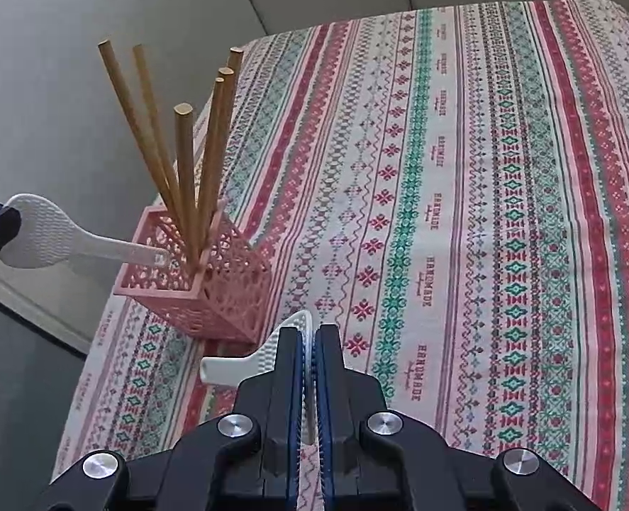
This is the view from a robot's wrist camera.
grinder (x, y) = Not in view
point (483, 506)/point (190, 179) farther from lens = point (190, 179)
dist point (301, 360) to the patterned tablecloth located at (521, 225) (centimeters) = 28
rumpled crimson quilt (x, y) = Not in the image
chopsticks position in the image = (183, 182)
